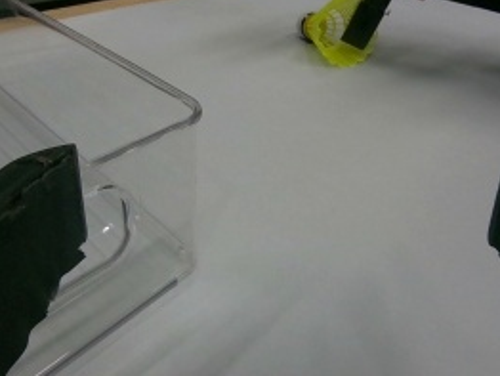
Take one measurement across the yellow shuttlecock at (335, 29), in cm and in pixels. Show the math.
True span: about 5.9 cm
Endpoints: (329, 2), (344, 65)
Apparent span = sqrt((344 - 329)^2 + (65 - 2)^2) = 65 px
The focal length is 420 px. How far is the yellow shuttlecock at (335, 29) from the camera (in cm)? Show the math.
Depth = focal length * true span / apparent span = 420 * 5.9 / 65 = 38.1 cm
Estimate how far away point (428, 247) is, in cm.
20.3
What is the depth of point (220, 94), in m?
0.31
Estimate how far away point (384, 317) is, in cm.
16.9
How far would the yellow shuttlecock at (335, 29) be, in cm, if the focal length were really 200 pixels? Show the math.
Depth = focal length * true span / apparent span = 200 * 5.9 / 65 = 18.2 cm
